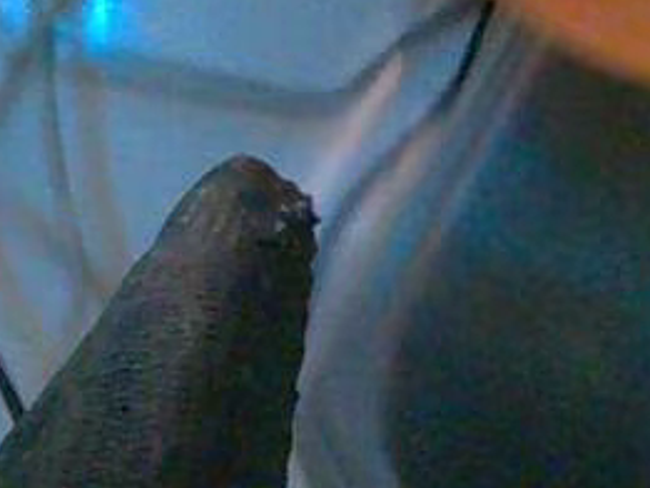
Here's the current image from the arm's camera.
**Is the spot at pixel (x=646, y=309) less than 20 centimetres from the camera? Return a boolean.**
False

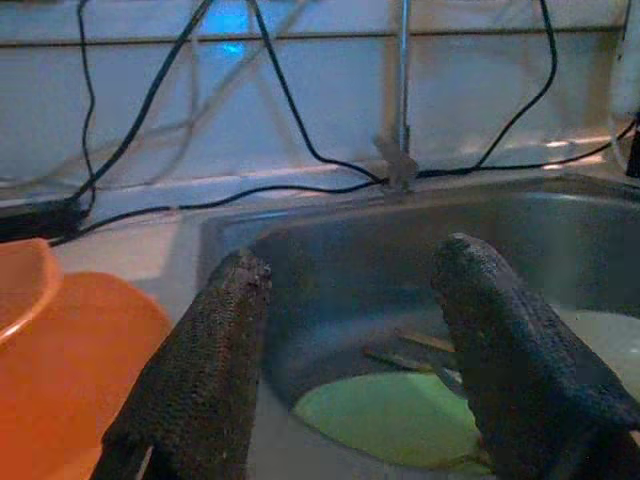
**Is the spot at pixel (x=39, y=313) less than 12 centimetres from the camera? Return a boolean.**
False

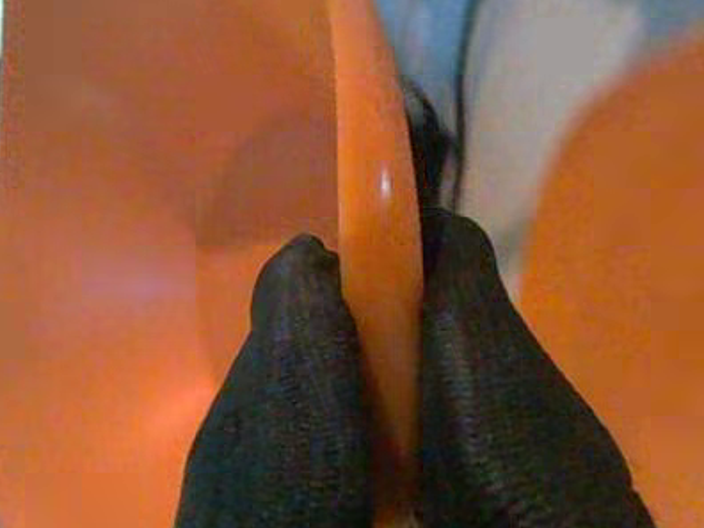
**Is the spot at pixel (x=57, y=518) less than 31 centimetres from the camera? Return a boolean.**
True

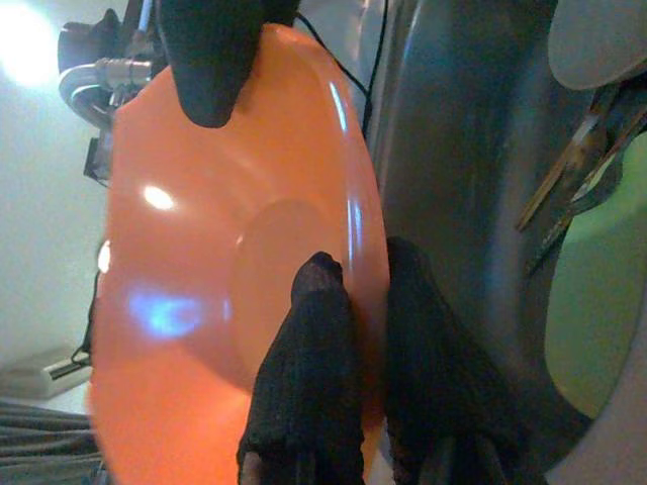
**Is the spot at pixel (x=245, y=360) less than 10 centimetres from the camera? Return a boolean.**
False

